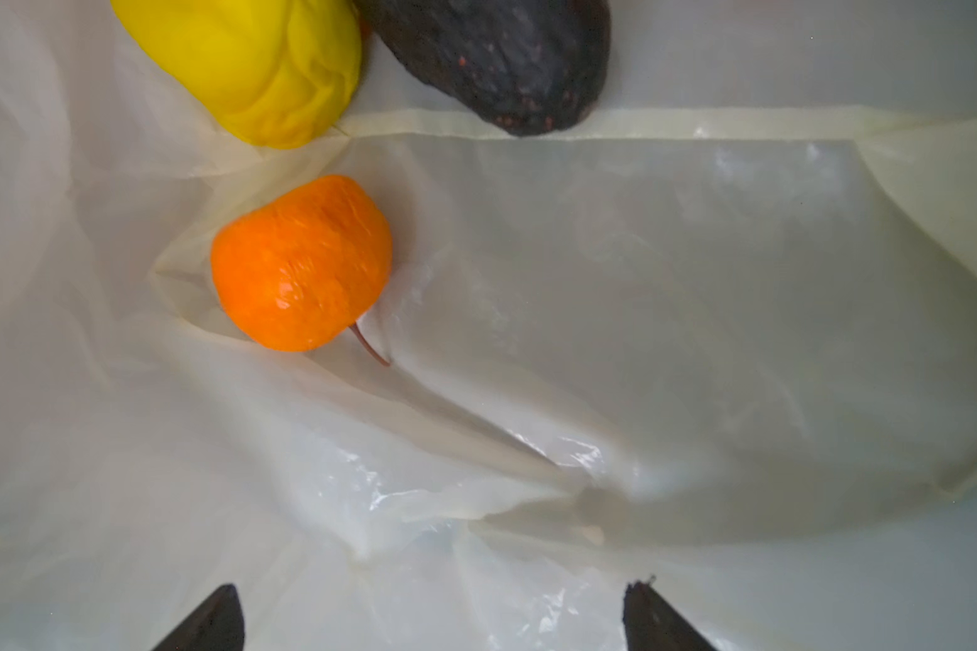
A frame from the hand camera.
Since the orange at 303,257 won't move, the dark avocado must go to the left in the image to meet it.
The gripper backs away from the yellow fruit at 265,58 by moving to the right.
The orange at 303,257 is the target; the vertical direction the dark avocado needs to travel in the image is down.
Sliding the yellow fruit at 265,58 over to the orange at 303,257 would move it in the image in this vertical direction: down.
